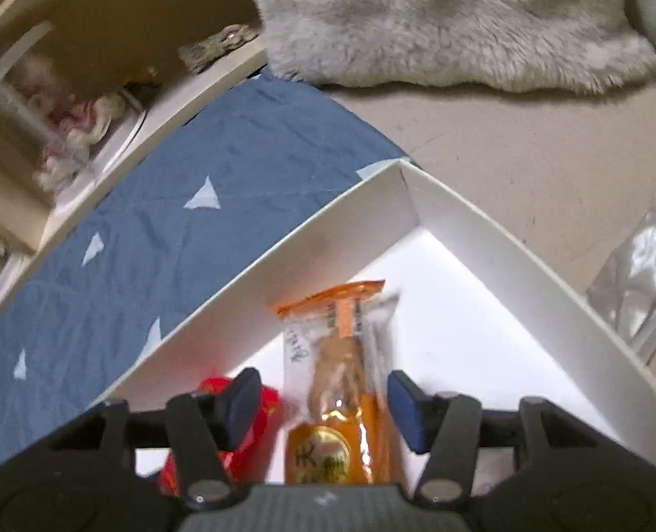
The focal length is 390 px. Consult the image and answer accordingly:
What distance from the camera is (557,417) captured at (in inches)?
2.99

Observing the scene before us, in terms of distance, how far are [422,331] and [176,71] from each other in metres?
0.571

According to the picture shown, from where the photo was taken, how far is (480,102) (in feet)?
0.916

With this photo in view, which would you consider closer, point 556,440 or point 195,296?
point 556,440

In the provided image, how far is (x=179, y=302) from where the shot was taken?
27.1 centimetres

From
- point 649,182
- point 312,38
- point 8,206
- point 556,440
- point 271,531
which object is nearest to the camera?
point 271,531

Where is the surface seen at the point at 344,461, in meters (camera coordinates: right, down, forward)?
(0.007, 0.078, 0.144)

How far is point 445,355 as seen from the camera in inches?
7.13

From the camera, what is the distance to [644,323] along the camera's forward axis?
0.149 metres

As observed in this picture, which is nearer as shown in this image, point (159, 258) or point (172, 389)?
point (172, 389)

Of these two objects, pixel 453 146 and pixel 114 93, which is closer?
pixel 453 146

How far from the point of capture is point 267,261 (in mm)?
198

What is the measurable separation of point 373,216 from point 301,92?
0.191 meters

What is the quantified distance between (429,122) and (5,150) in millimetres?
566

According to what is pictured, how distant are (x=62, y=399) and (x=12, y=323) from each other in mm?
208

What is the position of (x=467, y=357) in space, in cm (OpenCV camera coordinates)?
(6.7, 4.3, 17.6)

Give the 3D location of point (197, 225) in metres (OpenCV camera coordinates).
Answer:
(-0.105, -0.034, 0.304)

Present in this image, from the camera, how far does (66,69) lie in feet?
1.261

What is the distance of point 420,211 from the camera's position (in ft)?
0.686

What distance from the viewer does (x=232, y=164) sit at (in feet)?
1.063

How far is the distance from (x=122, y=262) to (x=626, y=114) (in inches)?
17.57

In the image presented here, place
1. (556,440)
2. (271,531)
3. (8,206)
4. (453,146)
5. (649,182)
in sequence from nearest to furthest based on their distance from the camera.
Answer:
(271,531) → (556,440) → (649,182) → (453,146) → (8,206)

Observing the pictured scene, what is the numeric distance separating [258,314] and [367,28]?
22.9cm
